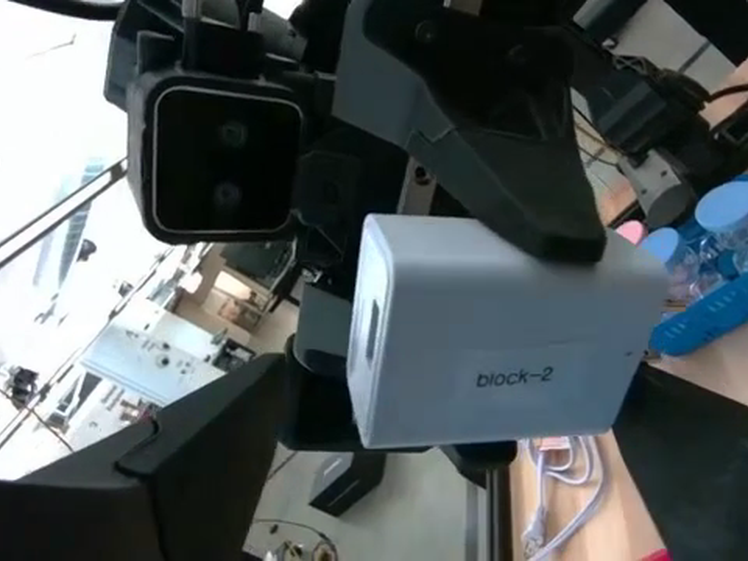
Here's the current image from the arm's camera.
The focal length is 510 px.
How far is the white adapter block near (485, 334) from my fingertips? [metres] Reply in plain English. 0.025 m, roughly.
